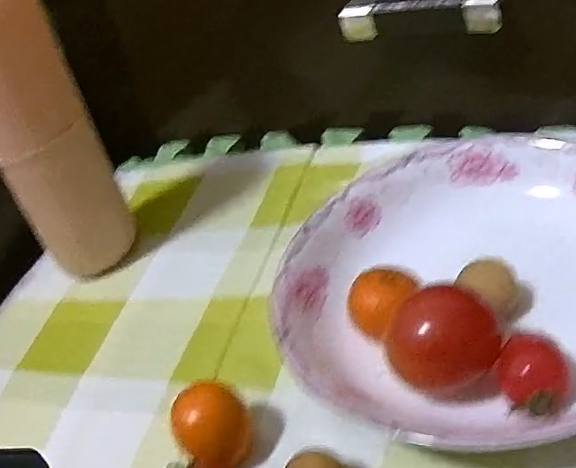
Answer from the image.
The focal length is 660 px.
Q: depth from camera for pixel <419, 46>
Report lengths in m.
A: 0.376
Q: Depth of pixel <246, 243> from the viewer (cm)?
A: 37.0
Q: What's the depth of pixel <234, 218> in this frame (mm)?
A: 393
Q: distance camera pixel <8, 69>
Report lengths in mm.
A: 310
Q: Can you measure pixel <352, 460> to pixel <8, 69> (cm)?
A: 25.2
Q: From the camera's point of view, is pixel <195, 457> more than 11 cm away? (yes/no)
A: yes
